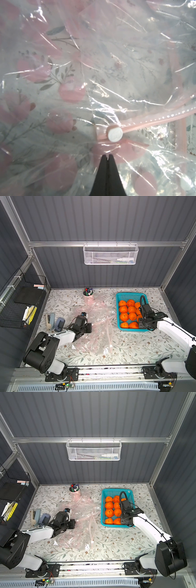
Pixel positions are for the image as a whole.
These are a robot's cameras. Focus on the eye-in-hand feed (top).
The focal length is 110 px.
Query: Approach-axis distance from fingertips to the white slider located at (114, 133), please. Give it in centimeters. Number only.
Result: 2.3
